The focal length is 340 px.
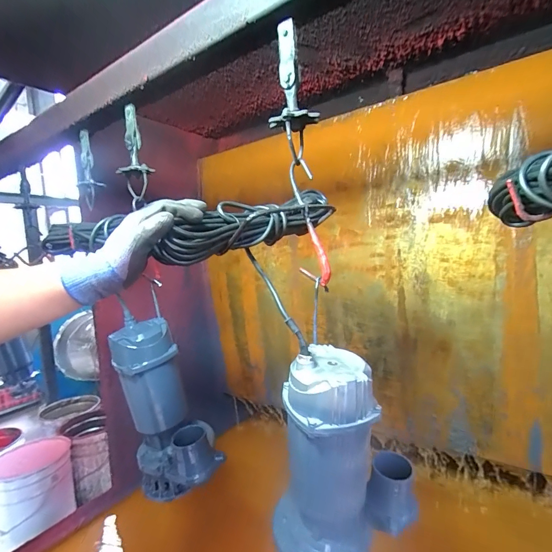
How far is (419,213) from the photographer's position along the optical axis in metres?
1.122

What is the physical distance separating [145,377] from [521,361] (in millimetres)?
1034

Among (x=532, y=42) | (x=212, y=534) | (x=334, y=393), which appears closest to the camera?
(x=334, y=393)

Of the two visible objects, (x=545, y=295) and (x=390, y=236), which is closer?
(x=545, y=295)

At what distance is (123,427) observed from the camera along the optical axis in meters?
1.383

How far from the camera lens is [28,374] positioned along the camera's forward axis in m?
1.337

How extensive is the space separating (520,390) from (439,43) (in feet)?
3.554

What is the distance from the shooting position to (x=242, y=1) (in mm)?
502

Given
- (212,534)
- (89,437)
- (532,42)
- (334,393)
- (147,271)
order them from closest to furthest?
1. (334,393)
2. (147,271)
3. (532,42)
4. (212,534)
5. (89,437)

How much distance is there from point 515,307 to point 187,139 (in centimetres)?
151.0

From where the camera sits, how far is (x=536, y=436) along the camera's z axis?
1.004 meters

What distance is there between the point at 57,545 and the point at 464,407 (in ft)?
4.721

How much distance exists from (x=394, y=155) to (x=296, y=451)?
1.018 m

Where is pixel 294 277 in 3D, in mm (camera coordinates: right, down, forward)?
(78, 8, 1432)

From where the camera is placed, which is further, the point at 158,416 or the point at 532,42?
the point at 532,42

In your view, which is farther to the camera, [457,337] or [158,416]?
[457,337]

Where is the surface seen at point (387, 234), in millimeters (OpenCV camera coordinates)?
(387, -142, 1185)

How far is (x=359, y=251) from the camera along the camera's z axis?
1.253m

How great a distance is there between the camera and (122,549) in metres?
1.251

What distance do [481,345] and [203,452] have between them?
0.869 m

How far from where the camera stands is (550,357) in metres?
0.957

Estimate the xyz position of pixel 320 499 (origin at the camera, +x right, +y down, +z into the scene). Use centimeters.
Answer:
(6.7, 34.0, 52.0)

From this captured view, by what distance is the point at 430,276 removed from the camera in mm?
1124
